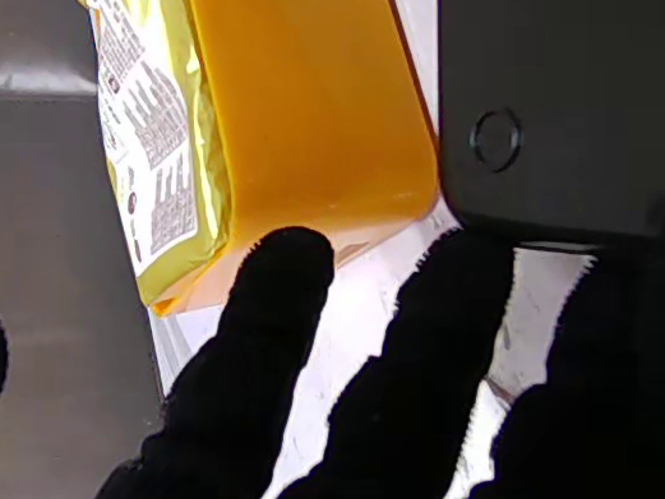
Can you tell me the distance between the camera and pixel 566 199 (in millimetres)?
108

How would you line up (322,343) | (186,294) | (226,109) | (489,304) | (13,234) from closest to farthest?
(489,304) → (226,109) → (186,294) → (322,343) → (13,234)

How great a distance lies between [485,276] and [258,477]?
0.05m

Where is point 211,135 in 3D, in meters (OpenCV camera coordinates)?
(-0.030, -0.028, 0.168)

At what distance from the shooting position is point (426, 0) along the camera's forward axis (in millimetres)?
181

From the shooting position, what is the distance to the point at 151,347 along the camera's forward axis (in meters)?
0.52

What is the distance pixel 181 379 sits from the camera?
0.12 m

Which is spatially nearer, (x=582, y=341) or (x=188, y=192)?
(x=582, y=341)

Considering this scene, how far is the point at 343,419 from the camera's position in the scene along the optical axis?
0.11 meters

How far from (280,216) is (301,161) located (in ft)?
0.05

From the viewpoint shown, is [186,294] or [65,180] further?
[65,180]

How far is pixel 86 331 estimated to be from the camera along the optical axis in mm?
495

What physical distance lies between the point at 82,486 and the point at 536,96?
44.2 centimetres

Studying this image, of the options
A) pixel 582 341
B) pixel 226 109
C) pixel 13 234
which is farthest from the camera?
pixel 13 234

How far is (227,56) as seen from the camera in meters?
0.17

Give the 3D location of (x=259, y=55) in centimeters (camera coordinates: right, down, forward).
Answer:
(-1.8, -4.8, 17.0)

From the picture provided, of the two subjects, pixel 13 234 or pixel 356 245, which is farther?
pixel 13 234

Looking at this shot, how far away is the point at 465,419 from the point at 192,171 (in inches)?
3.76

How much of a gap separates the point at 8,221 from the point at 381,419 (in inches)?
17.99

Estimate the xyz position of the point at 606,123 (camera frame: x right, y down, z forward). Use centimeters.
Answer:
(3.8, -1.8, 10.2)

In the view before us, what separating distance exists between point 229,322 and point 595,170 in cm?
6.5

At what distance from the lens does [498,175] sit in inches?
4.72

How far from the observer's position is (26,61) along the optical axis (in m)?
0.54
